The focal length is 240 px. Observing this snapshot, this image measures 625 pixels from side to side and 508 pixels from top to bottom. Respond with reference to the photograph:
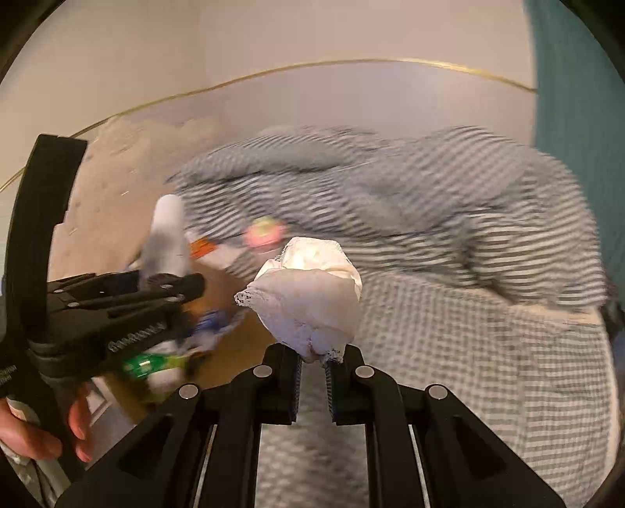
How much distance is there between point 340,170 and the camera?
1.796ft

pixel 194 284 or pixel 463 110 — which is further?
pixel 463 110

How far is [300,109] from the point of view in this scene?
1.211m

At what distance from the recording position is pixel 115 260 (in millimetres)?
645

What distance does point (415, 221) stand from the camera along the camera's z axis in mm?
462

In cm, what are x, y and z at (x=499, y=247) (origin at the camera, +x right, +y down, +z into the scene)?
(36.5, -2.8, 36.7)

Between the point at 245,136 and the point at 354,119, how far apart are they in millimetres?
793

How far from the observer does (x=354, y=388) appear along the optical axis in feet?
0.250

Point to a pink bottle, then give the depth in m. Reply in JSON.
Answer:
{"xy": [264, 232], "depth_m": 0.508}

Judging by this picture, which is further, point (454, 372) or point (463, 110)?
point (463, 110)

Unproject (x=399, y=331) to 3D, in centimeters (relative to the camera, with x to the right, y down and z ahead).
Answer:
(17.0, 13.5, 43.5)

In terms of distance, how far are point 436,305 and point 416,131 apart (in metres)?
0.989

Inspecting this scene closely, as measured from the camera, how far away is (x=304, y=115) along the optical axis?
1.232m

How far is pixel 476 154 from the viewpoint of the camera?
35.0 centimetres

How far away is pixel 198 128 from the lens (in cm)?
131.0

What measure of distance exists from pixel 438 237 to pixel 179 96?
1.691 meters

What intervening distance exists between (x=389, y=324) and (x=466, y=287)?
0.212 metres

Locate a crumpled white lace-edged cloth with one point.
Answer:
(309, 293)

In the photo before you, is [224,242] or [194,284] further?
[224,242]
